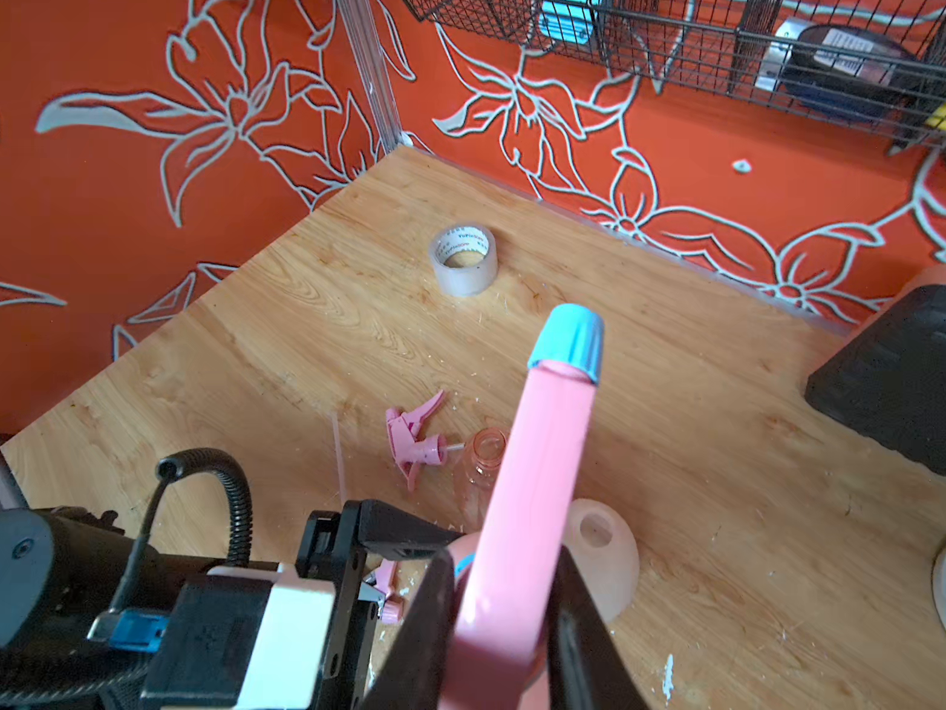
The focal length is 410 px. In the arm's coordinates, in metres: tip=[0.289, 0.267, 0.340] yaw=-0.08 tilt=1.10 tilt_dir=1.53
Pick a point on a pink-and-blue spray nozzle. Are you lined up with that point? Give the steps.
Pink-and-blue spray nozzle: pixel (541, 448)
Where the gripper would land if lowered vertically: (504, 569)
Gap right in the image: about 0.009 m
Gap up in the image: about 0.016 m
Image right, in the arm's axes = (cos(yaw), sin(yaw)) = (cos(-0.08), sin(-0.08)) = (0.997, -0.080)
Image up, in the arm's axes = (-sin(yaw), cos(yaw)) = (0.080, 0.997)
Move = gap right * image right + gap up * image up = 0.009 * (0.997, -0.080) + 0.016 * (0.080, 0.997) = (0.010, 0.015) m
Goal = tip + move = (0.289, 0.267) + (0.010, 0.015) = (0.299, 0.282) m
Distance to move = sqrt(0.010^2 + 0.015^2) = 0.018 m
Lined up (within 0.02 m)? 0.018 < 0.02, so yes
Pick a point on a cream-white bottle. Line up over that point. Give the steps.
Cream-white bottle: pixel (600, 550)
Where the gripper would land if lowered vertically: (504, 569)
Gap right in the image: about 0.047 m
Gap up in the image: about 0.039 m
Image right, in the arm's axes = (cos(yaw), sin(yaw)) = (cos(-0.08), sin(-0.08)) = (0.997, -0.080)
Image up, in the arm's axes = (-sin(yaw), cos(yaw)) = (0.080, 0.997)
Move = gap right * image right + gap up * image up = 0.047 * (0.997, -0.080) + 0.039 * (0.080, 0.997) = (0.050, 0.035) m
Goal = tip + move = (0.289, 0.267) + (0.050, 0.035) = (0.339, 0.302) m
Distance to move = sqrt(0.050^2 + 0.035^2) = 0.061 m
Already lined up (within 0.02 m)? 0.061 >= 0.02, so no
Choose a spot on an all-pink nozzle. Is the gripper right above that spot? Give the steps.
All-pink nozzle: pixel (408, 441)
Where the gripper would land if lowered vertically: (504, 569)
Gap right in the image: about -0.131 m
Gap up in the image: about 0.165 m
Image right, in the arm's axes = (cos(yaw), sin(yaw)) = (cos(-0.08), sin(-0.08)) = (0.997, -0.080)
Image up, in the arm's axes = (-sin(yaw), cos(yaw)) = (0.080, 0.997)
Move = gap right * image right + gap up * image up = -0.131 * (0.997, -0.080) + 0.165 * (0.080, 0.997) = (-0.117, 0.175) m
Goal = tip + move = (0.289, 0.267) + (-0.117, 0.175) = (0.172, 0.442) m
Distance to move = sqrt((-0.117)^2 + 0.175^2) = 0.211 m
Lined up (within 0.02 m)? 0.211 >= 0.02, so no
